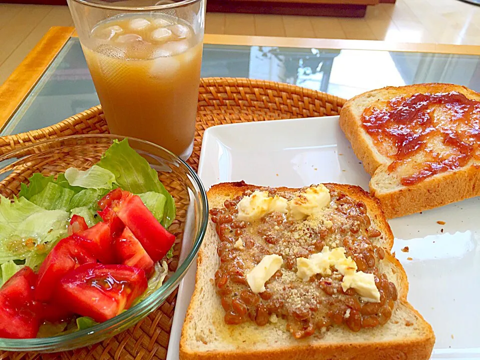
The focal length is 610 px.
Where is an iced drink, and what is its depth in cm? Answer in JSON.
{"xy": [147, 77], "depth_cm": 39.4}
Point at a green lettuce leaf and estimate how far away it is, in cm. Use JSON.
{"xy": [136, 174], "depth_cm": 39.3}
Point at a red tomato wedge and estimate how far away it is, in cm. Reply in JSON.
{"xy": [101, 290], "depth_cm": 31.1}
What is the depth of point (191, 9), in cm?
39.1
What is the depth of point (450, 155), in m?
0.434
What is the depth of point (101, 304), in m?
0.307
